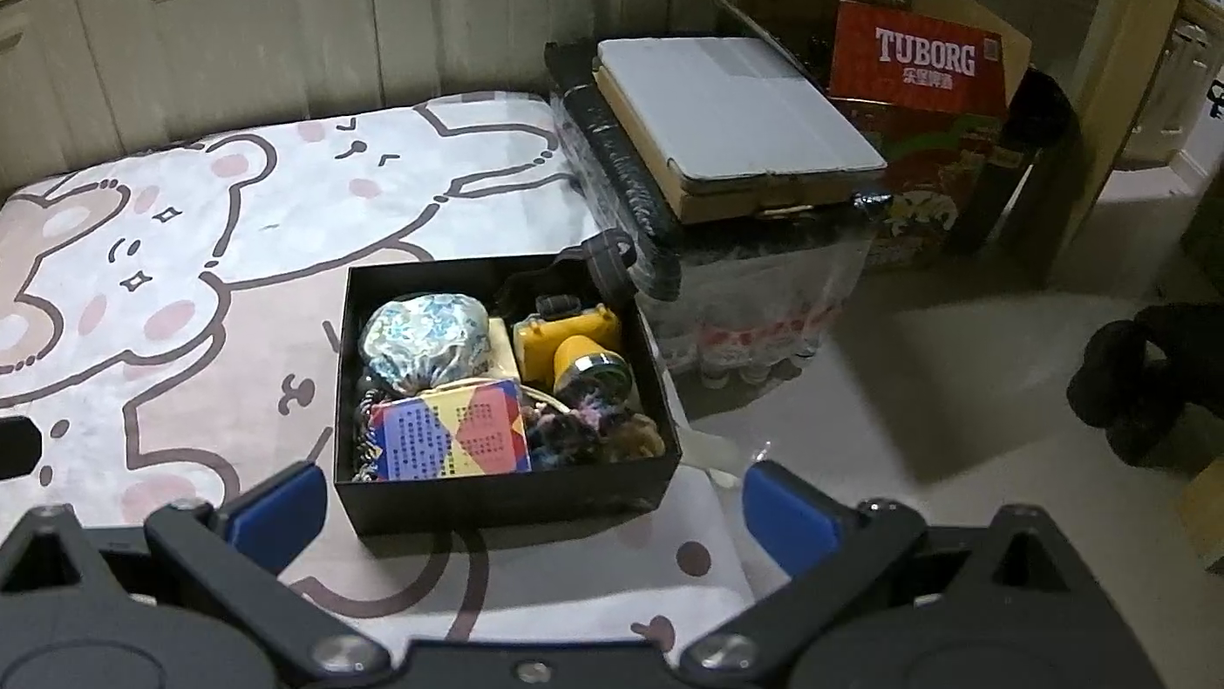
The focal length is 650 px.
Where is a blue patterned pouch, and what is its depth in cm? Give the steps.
Location: (431, 338)
Edge pixels: (360, 358), (489, 326)
Size in pixels = sqrt((489 - 360)**2 + (358 - 326)**2) = 133 px
Actual size ~ 8.5 cm
Distance = focal length * actual size / size in pixels = 650 * 8.5 / 133 = 41.5 cm
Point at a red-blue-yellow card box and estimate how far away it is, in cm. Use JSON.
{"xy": [452, 439], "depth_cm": 35.0}
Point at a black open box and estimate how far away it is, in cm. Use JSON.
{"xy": [500, 500], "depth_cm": 34.3}
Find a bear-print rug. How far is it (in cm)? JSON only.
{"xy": [178, 260], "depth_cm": 49.7}
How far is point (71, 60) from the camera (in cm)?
51.0
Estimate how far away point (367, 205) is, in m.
0.56
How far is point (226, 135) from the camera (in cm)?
62.8
